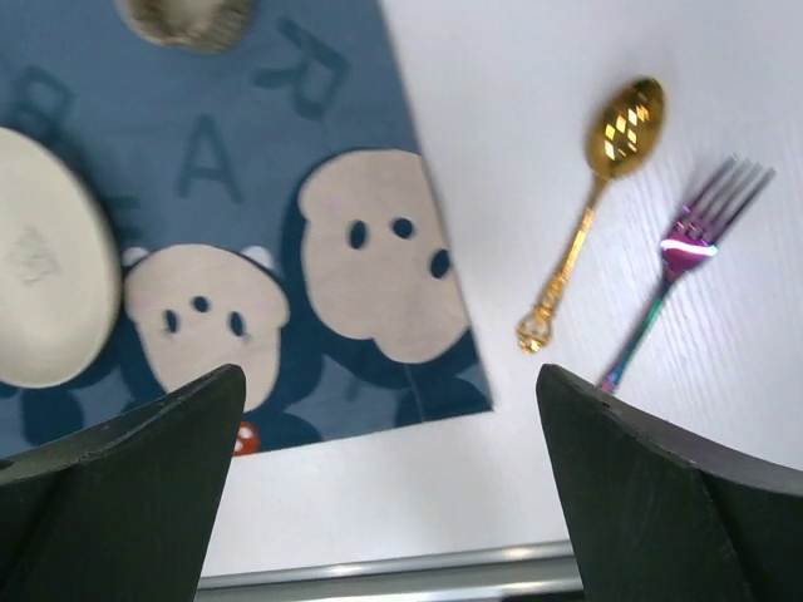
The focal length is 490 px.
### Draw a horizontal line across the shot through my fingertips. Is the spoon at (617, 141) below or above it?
above

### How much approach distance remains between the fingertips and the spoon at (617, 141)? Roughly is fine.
15cm

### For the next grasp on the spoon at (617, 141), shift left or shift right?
right

